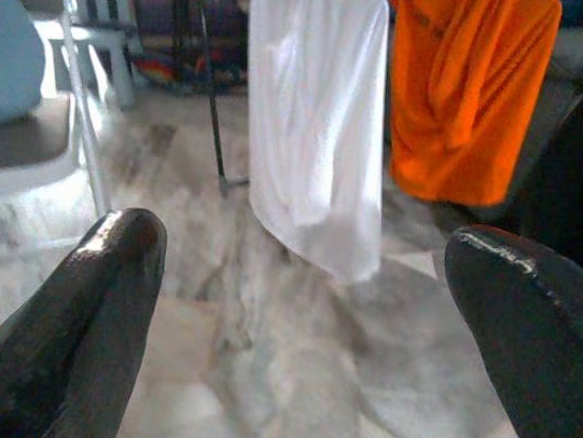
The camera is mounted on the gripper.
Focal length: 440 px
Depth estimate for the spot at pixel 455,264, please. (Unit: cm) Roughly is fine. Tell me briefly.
Roughly 10 centimetres.
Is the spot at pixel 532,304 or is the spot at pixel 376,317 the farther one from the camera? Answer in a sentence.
The spot at pixel 376,317 is further away.
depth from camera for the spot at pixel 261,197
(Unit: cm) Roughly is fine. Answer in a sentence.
The spot at pixel 261,197 sits about 105 centimetres away.
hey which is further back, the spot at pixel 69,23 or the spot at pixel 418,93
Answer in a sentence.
The spot at pixel 418,93 lies farther out.
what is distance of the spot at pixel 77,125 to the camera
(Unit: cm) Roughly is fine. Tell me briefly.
Approximately 81 centimetres.
